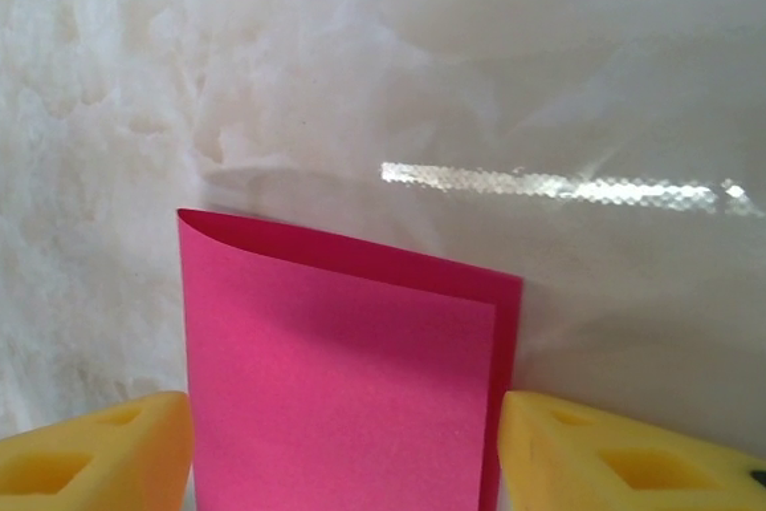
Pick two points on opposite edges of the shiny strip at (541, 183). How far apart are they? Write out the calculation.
Physical span ≈ 6.1 cm
Endpoints: (380, 172), (749, 198)
Span in the image = √((749 − 380)² + (198 − 172)²) = 370 px
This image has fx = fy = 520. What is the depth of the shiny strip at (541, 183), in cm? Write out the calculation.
Distance from the camera = focal length × physical span ÷ span in the image = 520 × 6.1 ÷ 370 = 8.6 cm
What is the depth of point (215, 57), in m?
0.139
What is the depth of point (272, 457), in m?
0.132
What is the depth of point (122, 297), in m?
0.192
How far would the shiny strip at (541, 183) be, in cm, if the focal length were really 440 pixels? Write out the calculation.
Distance from the camera = focal length × physical span ÷ span in the image = 440 × 6.1 ÷ 370 = 7.3 cm
